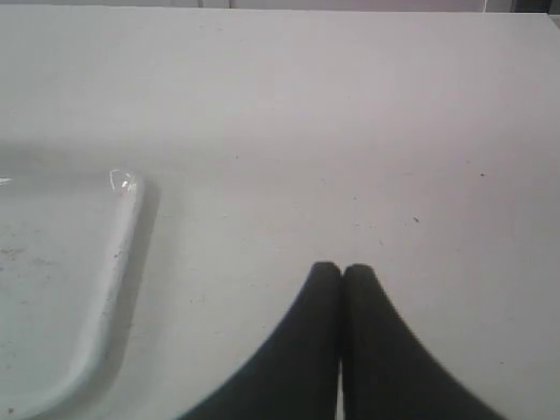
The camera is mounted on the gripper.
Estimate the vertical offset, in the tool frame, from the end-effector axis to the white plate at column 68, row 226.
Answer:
down: 9.5 centimeters
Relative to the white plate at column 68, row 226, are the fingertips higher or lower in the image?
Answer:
lower
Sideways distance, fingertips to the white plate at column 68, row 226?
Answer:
left: 18.3 centimeters
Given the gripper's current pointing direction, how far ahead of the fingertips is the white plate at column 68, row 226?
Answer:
22.6 centimeters
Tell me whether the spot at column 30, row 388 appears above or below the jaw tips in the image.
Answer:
below
